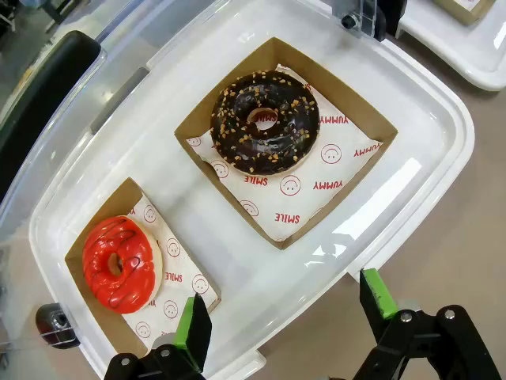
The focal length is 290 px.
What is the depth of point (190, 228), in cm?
24.6
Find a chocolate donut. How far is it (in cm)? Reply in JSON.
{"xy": [269, 150], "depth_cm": 22.4}
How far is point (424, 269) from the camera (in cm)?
23.2
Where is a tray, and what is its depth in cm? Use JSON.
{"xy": [267, 285], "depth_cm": 22.7}
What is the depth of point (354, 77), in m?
0.249
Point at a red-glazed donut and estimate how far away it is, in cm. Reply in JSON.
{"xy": [125, 292], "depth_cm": 22.6}
